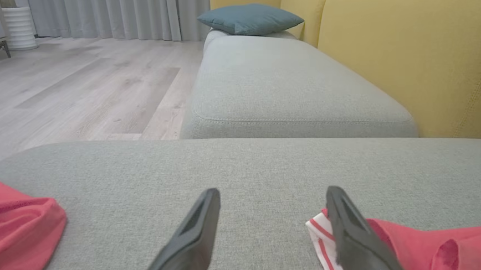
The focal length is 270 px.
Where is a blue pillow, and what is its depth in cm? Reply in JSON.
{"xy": [252, 20], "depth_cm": 149.8}
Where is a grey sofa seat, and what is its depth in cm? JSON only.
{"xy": [428, 183], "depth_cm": 31.5}
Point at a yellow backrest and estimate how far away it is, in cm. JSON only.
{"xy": [474, 37], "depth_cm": 54.3}
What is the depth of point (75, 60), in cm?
225.4
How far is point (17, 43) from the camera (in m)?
2.404
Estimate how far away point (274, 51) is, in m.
1.055
